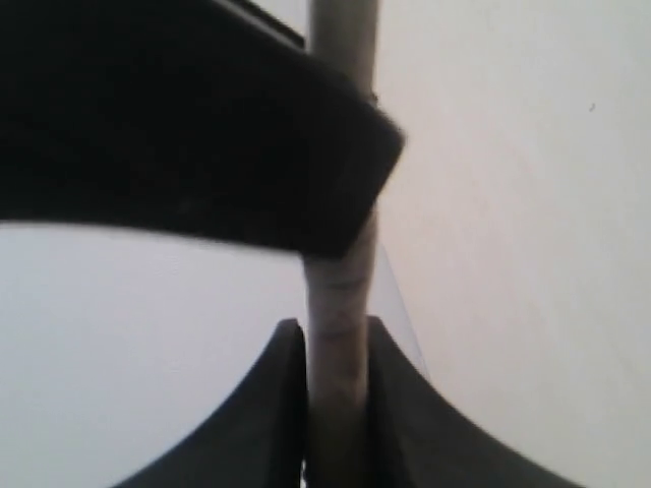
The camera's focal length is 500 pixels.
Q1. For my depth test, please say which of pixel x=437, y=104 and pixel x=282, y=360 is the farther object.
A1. pixel x=437, y=104

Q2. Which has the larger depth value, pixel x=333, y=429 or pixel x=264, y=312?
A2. pixel x=264, y=312

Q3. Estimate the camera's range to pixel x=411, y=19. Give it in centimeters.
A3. 40.9

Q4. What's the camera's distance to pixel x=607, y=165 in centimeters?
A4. 25.7

